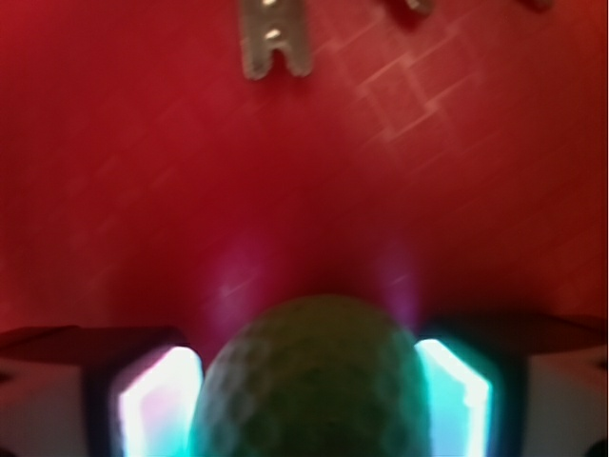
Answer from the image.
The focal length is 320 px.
In this image, the depth of point (228, 25) is roughly 0.063 meters.
Point (471, 165) lies at roughly 0.064 meters from the camera.
In camera coordinates, point (195, 84) has a depth of 0.066 meters.
Between point (174, 63) and point (203, 251), the distance is 0.042 meters.
Point (536, 173) has a depth from the camera of 0.063 meters.
